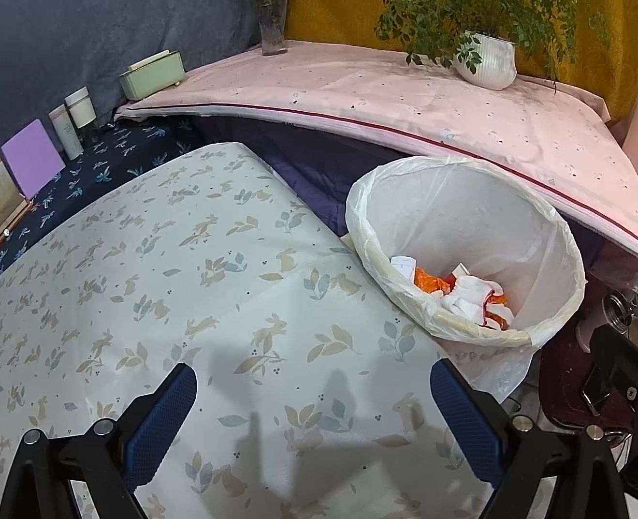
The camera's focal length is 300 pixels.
**depth from camera for the surface at (318, 413)
Answer in centimeters. Number only.**
16.9

**depth from camera for the surface at (426, 397)
Answer in centimeters. Number only.**
16.7

**depth from camera for the surface at (246, 361)
Answer in centimeters. Number only.**
19.6

**depth from camera for the surface at (484, 273)
Answer in centimeters. Number only.**
39.3

